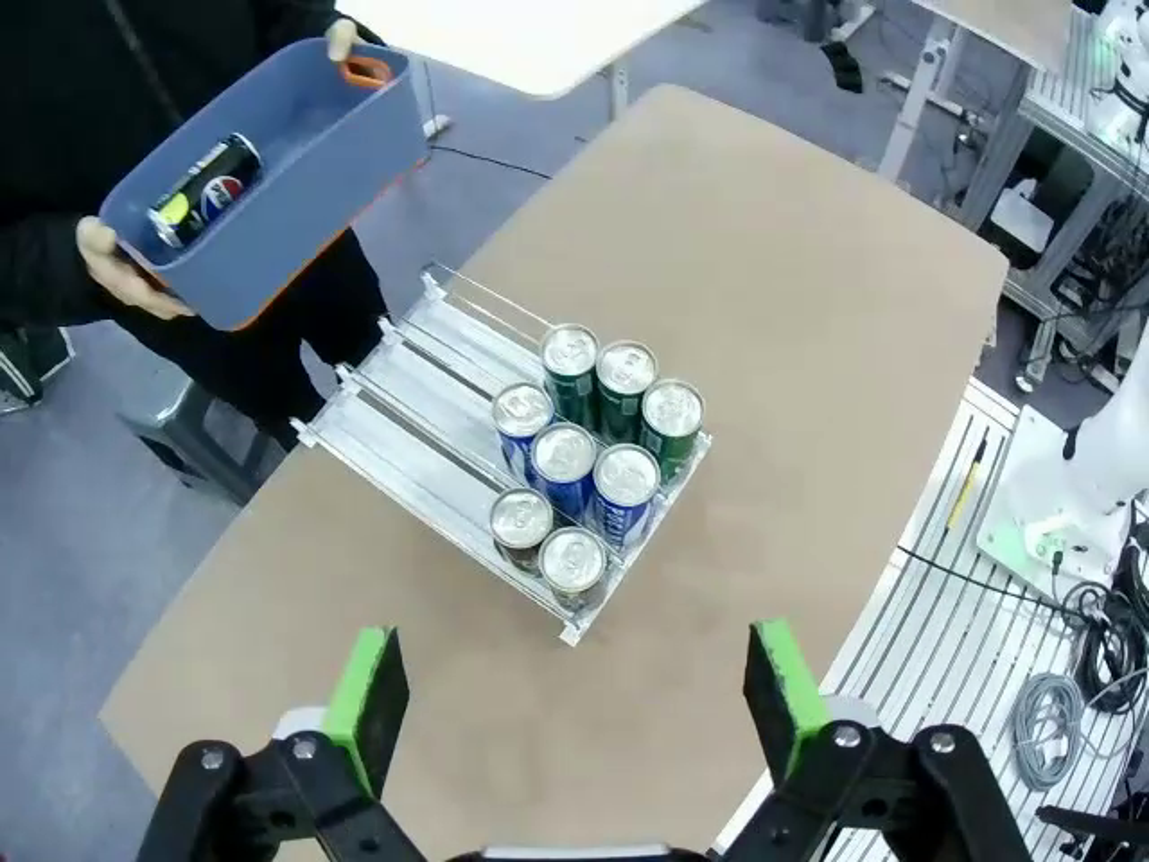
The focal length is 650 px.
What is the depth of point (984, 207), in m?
1.526
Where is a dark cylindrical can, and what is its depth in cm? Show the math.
Pixel: (672, 403)
Opposite edges: (642, 428), (698, 433)
Size in the image = √((698 − 642)² + (433 − 428)²) = 56 px
Real size ≈ 4.5 cm
Distance = focal length × real size ÷ size in the image = 650 × 4.5 ÷ 56 = 52.2 cm
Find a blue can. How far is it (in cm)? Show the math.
Pixel: (564, 449)
Opposite edges: (537, 473), (591, 473)
Size in the image = 591 − 537 = 54 px
Real size ≈ 4.2 cm
Distance = focal length × real size ÷ size in the image = 650 × 4.2 ÷ 54 = 50.6 cm
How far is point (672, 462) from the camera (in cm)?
56.6
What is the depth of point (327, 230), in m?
0.498
